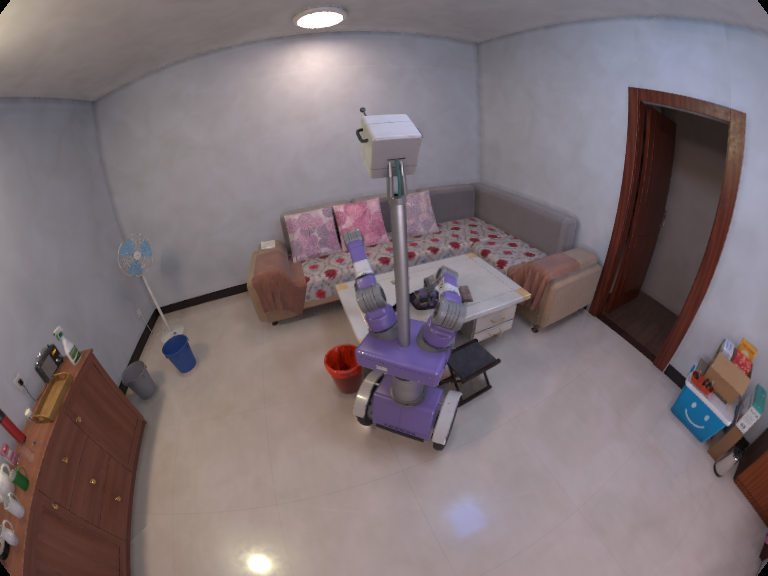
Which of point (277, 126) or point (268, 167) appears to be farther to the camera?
point (268, 167)

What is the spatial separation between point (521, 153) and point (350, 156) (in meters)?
1.918

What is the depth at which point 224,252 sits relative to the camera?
9.429ft

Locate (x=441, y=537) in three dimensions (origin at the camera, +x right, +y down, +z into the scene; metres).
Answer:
(0.287, 1.243, 1.011)

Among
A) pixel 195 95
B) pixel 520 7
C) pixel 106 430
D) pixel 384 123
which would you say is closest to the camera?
pixel 384 123

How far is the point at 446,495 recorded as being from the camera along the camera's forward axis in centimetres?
121.5

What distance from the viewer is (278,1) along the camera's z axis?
48.02 inches

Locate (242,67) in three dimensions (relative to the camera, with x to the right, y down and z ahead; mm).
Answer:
(-1411, -2199, 1983)

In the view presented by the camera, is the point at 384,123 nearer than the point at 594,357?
Yes

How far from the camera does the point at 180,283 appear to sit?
2816 millimetres

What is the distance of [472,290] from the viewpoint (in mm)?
2025

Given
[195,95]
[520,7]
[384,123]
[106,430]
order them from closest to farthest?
[384,123]
[106,430]
[520,7]
[195,95]

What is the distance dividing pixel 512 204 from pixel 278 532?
3.437 m

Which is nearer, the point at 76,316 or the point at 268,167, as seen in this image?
the point at 76,316

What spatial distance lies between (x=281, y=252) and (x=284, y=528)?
91.24 inches

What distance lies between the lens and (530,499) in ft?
3.594

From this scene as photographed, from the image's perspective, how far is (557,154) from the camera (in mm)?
2228

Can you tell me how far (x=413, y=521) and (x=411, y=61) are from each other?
400.7 cm

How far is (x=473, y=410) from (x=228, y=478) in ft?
5.361

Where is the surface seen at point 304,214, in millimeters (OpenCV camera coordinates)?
(-790, -731, 2688)

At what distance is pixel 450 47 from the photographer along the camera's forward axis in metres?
2.499

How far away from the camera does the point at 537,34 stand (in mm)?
1730

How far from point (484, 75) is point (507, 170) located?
1290 mm
